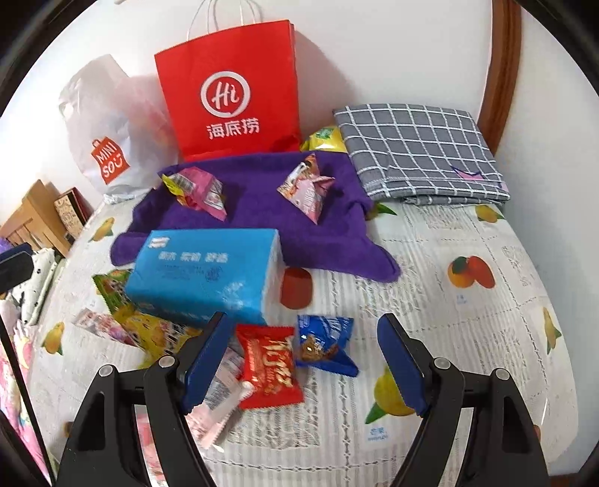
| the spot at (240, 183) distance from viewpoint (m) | 0.369 |
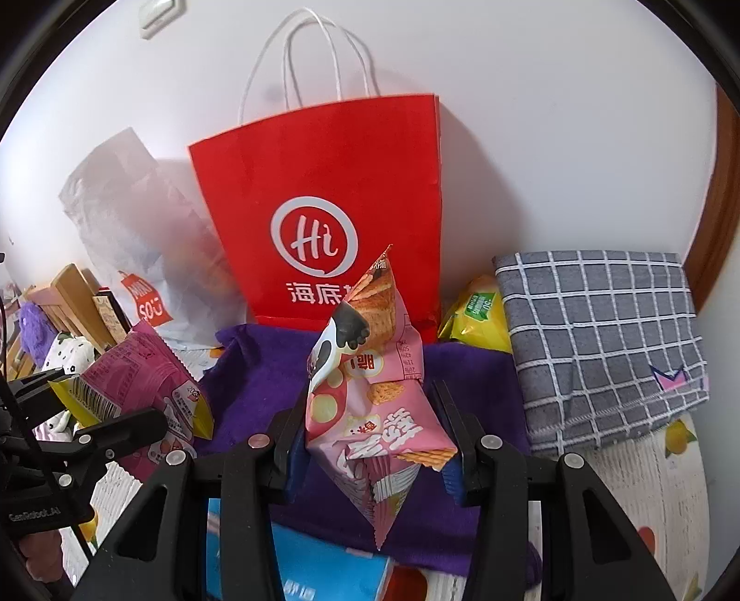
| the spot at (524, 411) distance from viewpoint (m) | 0.222 |
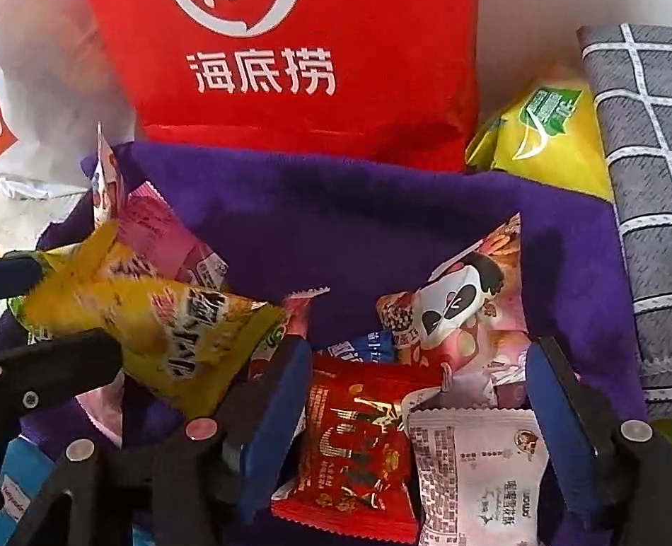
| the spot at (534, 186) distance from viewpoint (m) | 0.204 |
